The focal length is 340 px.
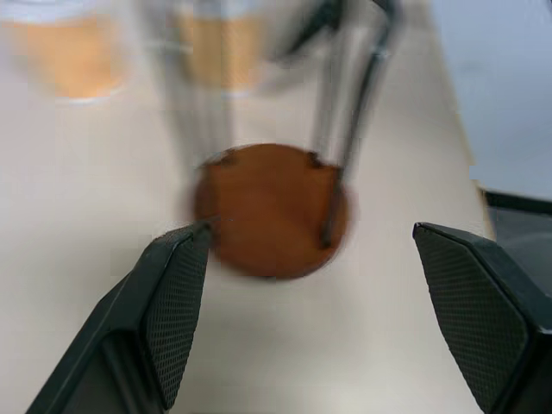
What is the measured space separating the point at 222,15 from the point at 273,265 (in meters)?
0.187

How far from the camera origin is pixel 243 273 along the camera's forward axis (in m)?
0.198

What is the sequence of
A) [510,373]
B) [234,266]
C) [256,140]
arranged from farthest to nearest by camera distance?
[256,140] → [234,266] → [510,373]

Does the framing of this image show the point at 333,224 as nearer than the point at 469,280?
No

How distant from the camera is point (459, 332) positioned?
0.256 feet

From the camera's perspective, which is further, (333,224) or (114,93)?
(114,93)

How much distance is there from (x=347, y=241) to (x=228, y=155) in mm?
105

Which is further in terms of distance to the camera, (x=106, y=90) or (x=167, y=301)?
(x=106, y=90)

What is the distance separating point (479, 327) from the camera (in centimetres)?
7.0

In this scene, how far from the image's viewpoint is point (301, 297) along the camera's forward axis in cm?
18.9

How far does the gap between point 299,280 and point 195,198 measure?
8.9cm

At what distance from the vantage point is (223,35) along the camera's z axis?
0.856 ft

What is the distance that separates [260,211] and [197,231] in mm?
127

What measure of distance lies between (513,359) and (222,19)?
26.7 centimetres

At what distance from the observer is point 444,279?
85 millimetres

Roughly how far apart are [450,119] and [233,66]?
188 millimetres

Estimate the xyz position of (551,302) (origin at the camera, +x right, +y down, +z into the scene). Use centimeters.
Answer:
(5.0, 1.7, 6.1)

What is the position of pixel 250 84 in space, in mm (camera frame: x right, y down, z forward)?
(-23, -112, 308)

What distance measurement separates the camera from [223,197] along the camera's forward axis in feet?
0.740

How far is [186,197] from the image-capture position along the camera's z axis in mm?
234

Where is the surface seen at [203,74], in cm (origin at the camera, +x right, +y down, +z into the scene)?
(-6.2, -11.6, 29.3)

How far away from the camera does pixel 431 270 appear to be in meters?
0.093

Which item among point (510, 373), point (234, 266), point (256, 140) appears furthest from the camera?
point (256, 140)
